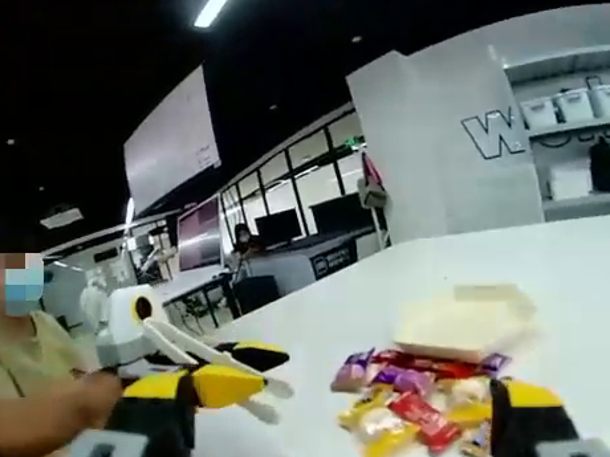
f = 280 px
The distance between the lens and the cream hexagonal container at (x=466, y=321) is 0.34 metres.
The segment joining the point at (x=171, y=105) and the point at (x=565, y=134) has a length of 2.71 metres.
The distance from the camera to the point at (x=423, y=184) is 2.46 metres.
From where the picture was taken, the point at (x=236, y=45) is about 2.01 metres away.
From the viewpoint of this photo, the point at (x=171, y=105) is 0.76 metres away.
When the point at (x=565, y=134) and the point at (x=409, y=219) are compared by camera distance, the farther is the point at (x=409, y=219).
